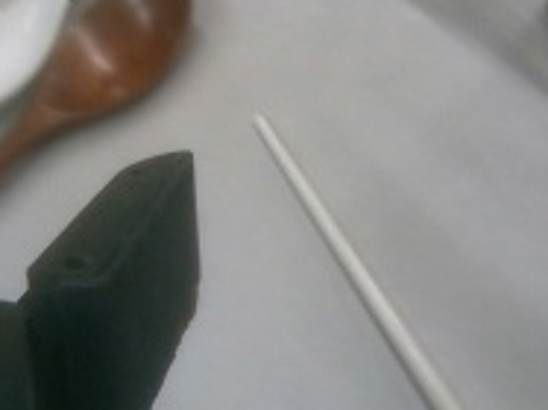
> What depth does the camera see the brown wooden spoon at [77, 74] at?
215 mm.
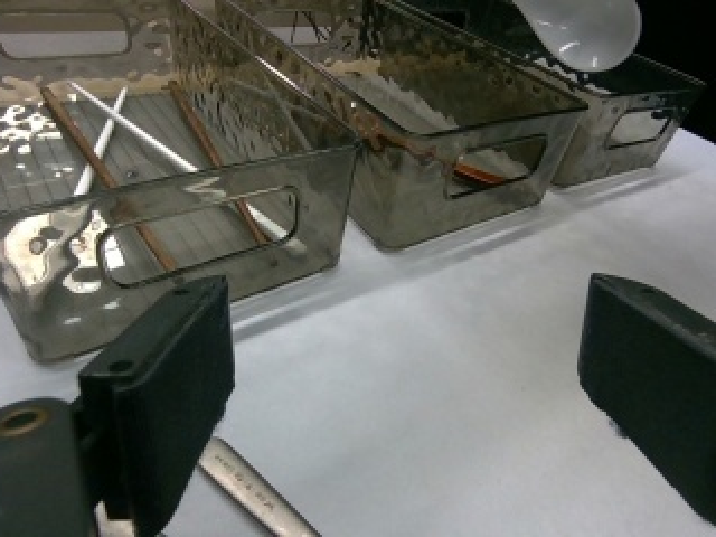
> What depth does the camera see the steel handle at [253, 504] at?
169 mm.
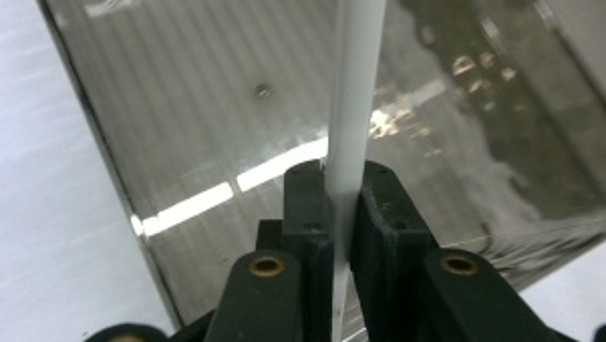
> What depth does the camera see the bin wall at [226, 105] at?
227 mm.
